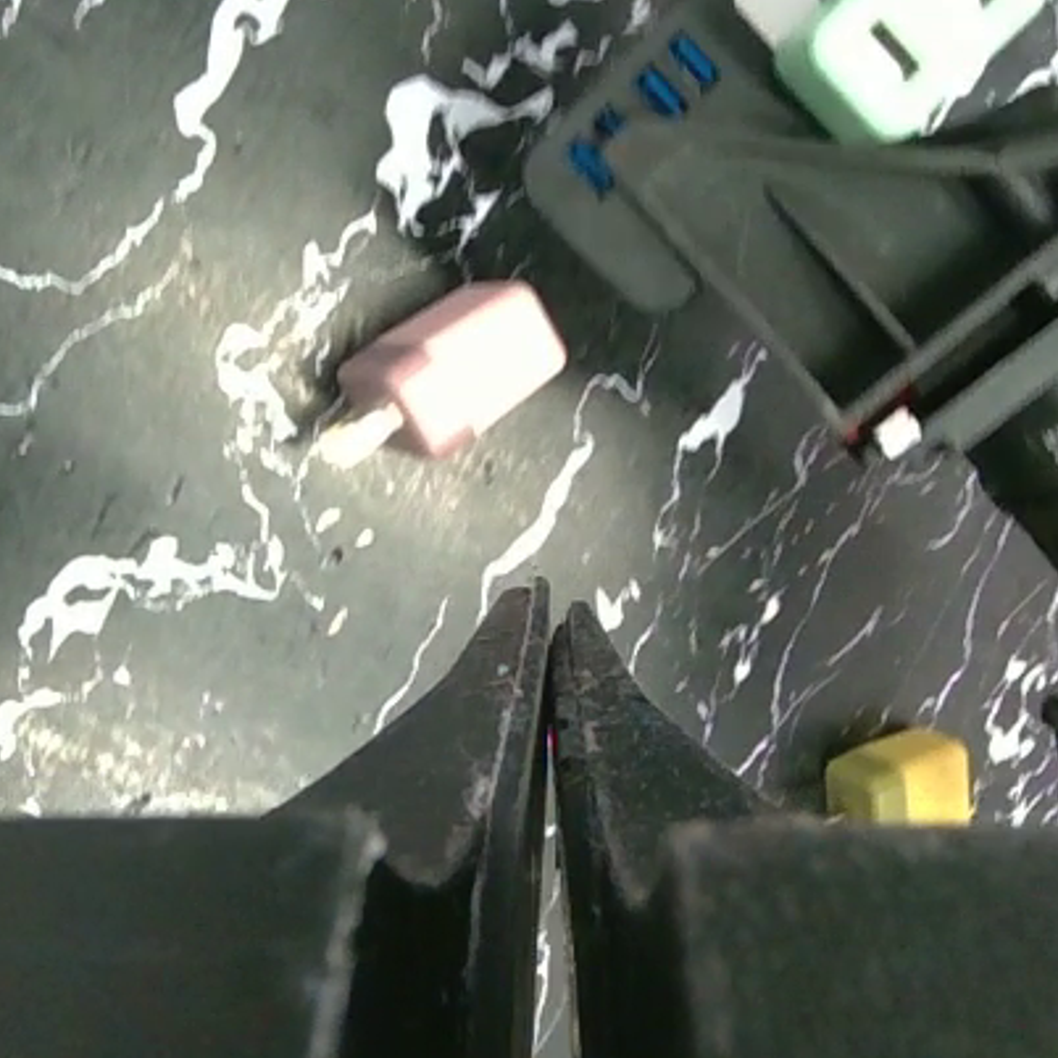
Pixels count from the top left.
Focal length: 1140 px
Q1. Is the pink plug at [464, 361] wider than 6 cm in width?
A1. Nope.

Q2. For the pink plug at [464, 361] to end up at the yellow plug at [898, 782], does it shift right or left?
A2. Right.

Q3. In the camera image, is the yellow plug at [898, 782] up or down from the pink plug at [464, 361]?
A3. Down.

